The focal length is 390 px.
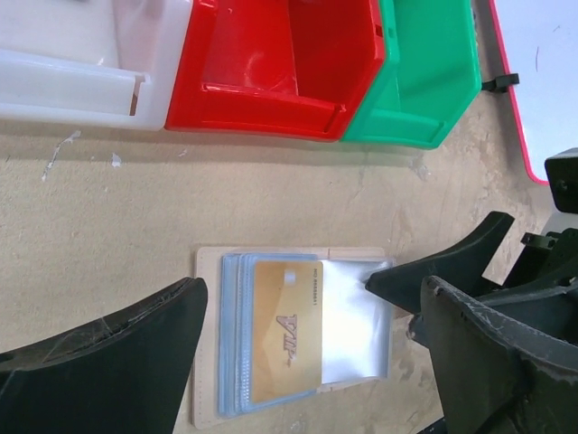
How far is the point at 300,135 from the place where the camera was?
0.828 ft

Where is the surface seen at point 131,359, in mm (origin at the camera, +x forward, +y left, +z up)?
(97, 37, -34)

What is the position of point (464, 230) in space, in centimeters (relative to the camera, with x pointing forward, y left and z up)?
(41.3, -19.6, -1.4)

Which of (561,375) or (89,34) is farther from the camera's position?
(89,34)

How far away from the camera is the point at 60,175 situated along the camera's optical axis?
20.3 centimetres

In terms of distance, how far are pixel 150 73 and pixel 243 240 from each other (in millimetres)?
114

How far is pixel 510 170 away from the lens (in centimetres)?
49.5

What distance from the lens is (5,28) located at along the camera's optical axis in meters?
0.194

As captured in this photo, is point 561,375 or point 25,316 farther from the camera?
point 25,316

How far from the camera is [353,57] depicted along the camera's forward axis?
0.796 feet

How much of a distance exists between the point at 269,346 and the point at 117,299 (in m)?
0.091

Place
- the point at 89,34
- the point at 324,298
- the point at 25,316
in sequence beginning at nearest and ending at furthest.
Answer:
the point at 25,316, the point at 89,34, the point at 324,298

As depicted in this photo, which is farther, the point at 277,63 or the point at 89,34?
the point at 277,63

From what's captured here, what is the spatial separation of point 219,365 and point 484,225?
0.212 metres

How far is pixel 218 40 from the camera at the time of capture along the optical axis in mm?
257

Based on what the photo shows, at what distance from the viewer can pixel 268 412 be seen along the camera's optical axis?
25.5 cm

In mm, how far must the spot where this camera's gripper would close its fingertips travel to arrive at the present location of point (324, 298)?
132

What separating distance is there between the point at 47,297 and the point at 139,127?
9.1 centimetres

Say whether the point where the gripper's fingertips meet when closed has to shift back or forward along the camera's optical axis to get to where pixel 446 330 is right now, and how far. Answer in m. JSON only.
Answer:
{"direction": "back", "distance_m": 0.037}

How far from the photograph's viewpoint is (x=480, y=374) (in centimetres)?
8.6

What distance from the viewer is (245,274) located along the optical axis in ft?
0.784

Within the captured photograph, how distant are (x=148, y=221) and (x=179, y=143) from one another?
50 millimetres

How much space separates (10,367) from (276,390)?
0.643ft

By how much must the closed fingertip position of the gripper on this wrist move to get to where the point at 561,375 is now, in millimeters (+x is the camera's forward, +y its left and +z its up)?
(-92, -34, 1)

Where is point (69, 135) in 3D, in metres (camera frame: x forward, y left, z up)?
(0.206, 0.108, 0.041)

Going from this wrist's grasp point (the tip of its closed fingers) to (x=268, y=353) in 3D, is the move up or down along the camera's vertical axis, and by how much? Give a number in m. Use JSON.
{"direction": "down", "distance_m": 0.058}

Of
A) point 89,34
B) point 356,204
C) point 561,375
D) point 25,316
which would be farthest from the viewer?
point 356,204
